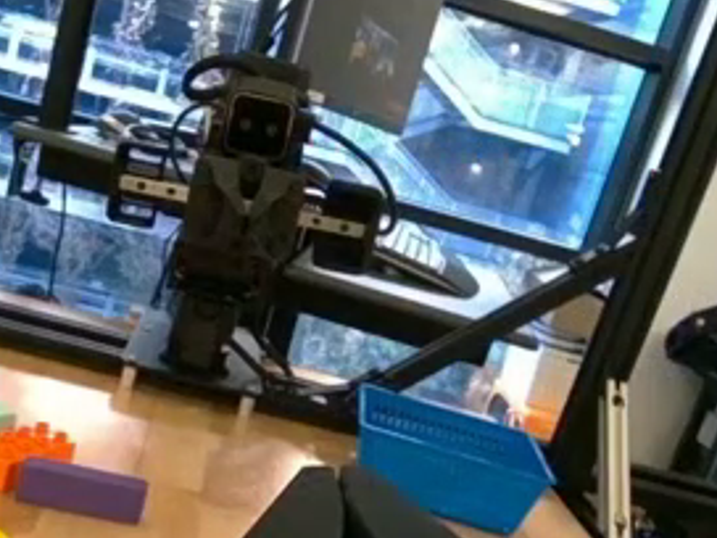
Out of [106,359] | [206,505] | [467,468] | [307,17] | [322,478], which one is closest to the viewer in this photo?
[322,478]

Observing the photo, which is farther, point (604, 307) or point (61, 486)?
point (604, 307)

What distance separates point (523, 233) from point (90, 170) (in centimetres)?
276.9

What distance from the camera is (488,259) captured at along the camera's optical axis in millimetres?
3716

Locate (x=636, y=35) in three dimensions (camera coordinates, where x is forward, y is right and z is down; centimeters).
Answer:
(366.6, 109.4, -92.2)

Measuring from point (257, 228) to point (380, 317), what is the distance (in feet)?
1.726

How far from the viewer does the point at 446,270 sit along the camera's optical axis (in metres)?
1.401

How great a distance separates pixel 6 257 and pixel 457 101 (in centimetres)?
193.8

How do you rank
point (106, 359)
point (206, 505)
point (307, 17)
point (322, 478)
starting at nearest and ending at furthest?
1. point (322, 478)
2. point (206, 505)
3. point (106, 359)
4. point (307, 17)

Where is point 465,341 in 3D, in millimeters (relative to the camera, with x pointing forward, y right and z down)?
(780, 93, 66)

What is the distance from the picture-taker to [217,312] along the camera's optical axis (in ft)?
2.429

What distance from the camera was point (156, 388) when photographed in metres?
0.730

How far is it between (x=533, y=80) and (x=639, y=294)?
3.000 m

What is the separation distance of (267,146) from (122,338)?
0.817 feet

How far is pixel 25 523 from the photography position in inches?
18.06

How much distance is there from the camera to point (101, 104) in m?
3.262

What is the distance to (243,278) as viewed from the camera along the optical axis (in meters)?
0.686

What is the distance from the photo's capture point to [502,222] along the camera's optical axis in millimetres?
3716

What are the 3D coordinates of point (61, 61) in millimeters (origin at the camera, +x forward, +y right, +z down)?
(1220, -429, -298)

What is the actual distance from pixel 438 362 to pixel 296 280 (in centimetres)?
40.0

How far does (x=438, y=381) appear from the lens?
35.07 inches

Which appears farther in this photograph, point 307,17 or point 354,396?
point 307,17

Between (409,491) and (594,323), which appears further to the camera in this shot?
(594,323)
